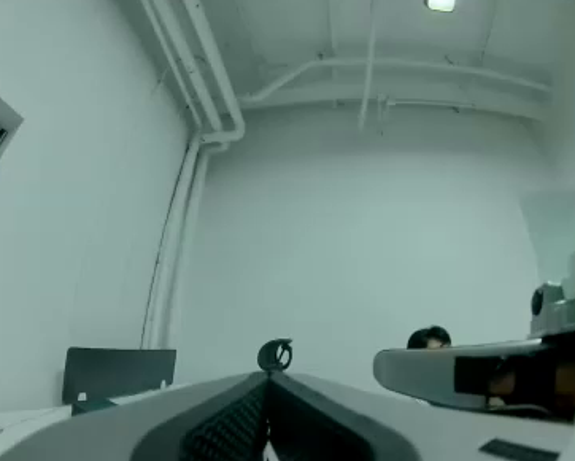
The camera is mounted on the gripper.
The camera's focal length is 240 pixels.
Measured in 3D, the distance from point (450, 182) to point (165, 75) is 2.57 meters.
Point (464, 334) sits 1.47 meters from the camera.
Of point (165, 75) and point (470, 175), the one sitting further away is point (470, 175).
